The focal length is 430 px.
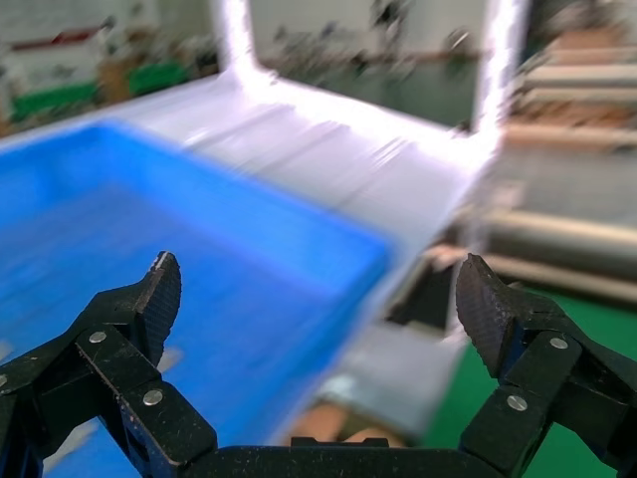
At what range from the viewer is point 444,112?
3.26 m

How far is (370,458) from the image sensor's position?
0.07m

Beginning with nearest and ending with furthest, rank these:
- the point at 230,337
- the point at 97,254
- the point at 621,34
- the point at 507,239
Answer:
the point at 230,337 < the point at 97,254 < the point at 507,239 < the point at 621,34

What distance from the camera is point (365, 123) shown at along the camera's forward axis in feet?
2.18

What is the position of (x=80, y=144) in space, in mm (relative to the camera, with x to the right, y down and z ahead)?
(-251, -99, 443)

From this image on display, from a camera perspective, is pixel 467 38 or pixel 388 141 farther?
pixel 467 38

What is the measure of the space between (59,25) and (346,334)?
168.23 inches

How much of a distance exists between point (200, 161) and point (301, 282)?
14.2 centimetres

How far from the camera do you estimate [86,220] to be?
0.41 meters

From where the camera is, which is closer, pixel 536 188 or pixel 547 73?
pixel 536 188

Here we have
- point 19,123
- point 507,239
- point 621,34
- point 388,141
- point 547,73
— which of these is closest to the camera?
point 388,141

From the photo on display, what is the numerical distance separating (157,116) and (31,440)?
729 mm

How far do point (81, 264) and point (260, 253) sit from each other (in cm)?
15.1

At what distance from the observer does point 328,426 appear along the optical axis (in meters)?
0.47

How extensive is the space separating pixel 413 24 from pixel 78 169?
4.66 meters

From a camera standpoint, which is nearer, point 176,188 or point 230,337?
point 230,337

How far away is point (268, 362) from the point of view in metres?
0.29

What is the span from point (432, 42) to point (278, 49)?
164.4 centimetres

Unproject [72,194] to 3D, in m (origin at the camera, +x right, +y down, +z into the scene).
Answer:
(-0.258, -0.046, 0.440)

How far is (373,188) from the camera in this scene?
19.65 inches

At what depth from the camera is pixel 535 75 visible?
199.4 centimetres

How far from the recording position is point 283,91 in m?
0.73

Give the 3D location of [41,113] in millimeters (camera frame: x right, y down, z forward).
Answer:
(-1655, -752, 2495)
